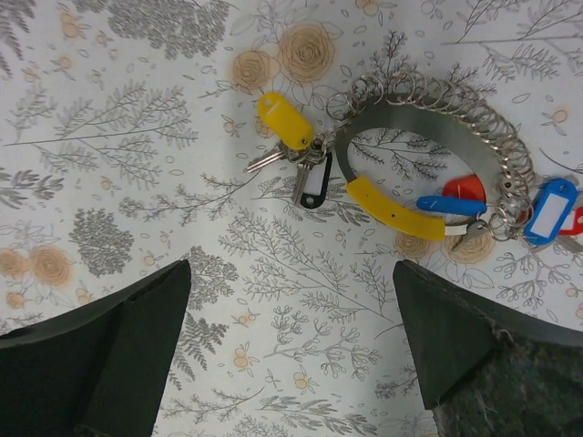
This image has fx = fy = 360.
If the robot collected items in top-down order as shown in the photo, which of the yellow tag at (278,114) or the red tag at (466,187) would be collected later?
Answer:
the red tag
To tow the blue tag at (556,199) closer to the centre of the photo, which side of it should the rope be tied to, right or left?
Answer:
left
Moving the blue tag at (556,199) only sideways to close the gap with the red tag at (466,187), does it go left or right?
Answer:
left
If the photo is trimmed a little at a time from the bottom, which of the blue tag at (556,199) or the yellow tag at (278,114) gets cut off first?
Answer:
the blue tag
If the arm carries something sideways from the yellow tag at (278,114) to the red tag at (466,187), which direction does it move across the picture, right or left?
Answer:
right
